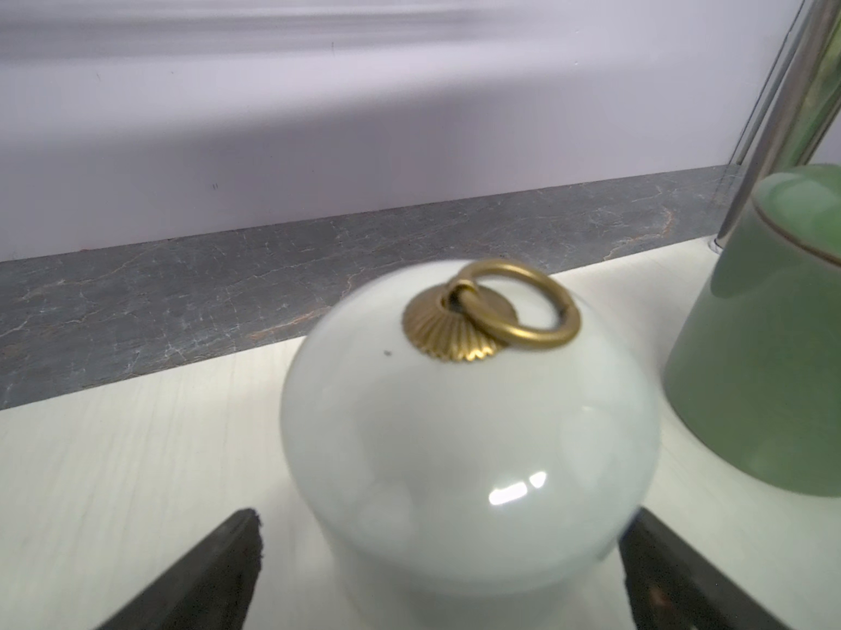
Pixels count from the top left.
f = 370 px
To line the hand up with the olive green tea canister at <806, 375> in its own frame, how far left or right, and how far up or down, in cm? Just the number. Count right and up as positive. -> [11.0, 2.6]
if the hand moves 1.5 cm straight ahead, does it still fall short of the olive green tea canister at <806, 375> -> Yes
